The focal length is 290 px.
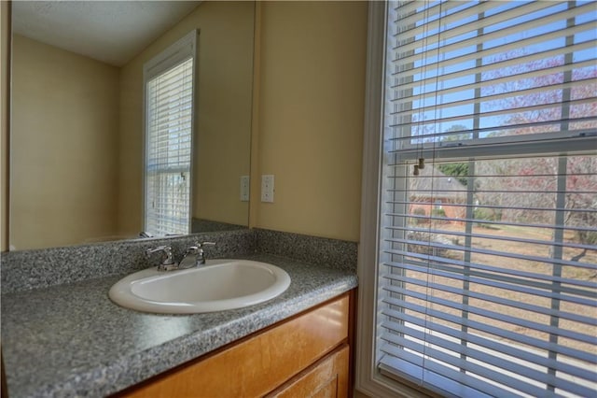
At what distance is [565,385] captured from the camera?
701 mm

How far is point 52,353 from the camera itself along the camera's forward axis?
1.55 ft

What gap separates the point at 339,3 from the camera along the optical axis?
108cm

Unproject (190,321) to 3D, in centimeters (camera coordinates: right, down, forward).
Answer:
(-22, 25, 60)

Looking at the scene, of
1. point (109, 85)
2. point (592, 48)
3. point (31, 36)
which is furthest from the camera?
point (109, 85)

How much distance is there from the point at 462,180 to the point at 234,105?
39.0 inches

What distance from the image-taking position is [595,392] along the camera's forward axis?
0.67m

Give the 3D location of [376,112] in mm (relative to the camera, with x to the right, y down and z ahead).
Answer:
(265, -294, 993)

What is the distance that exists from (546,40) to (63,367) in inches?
47.3

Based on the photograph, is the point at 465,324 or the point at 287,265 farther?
the point at 287,265

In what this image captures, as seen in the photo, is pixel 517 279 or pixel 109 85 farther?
pixel 109 85

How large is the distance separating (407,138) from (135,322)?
2.98 ft

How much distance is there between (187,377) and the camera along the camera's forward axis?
21.8 inches

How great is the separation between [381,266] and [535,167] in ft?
1.70

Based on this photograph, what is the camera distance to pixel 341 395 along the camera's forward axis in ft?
3.21

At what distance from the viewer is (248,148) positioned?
136 cm

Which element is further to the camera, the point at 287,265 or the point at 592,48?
the point at 287,265

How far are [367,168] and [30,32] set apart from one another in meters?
1.05

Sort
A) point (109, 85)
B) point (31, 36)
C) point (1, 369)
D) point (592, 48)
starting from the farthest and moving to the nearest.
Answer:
point (109, 85) → point (31, 36) → point (592, 48) → point (1, 369)

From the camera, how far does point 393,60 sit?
994 mm

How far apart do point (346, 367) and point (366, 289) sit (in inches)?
10.8

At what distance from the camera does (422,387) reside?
901 millimetres

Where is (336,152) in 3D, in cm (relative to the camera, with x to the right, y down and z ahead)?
(14, -17, 110)
